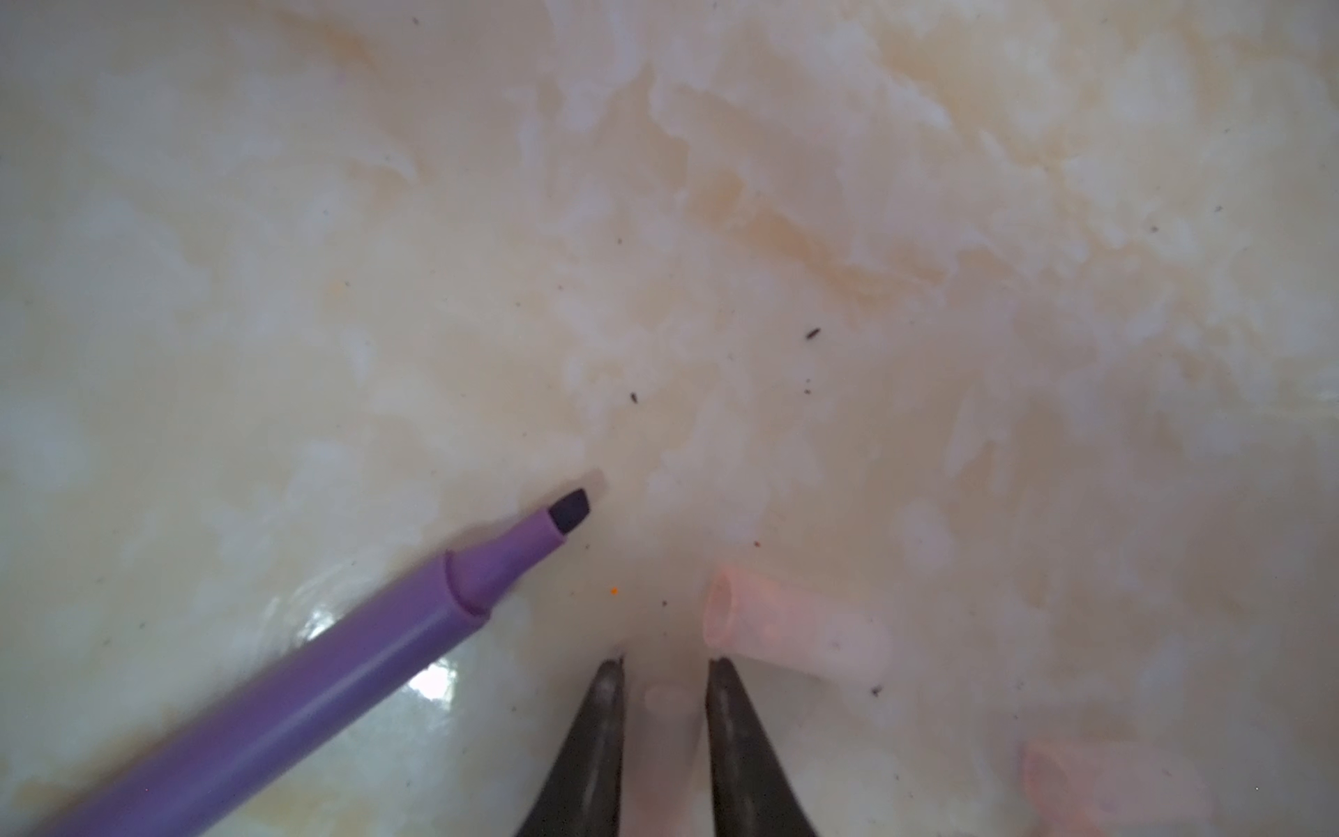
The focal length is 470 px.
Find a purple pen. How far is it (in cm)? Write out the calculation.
Position in the image: (286, 713)
Edge pixels: (301, 647), (353, 720)
Size in the image = sqrt((353 - 301)^2 + (720 - 647)^2) = 90 px
True size ≈ 1.5 cm
Depth = focal length * true size / size in the image = 470 * 1.5 / 90 = 7.8 cm
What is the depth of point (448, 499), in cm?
9.3
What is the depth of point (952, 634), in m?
0.111
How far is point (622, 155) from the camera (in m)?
0.098
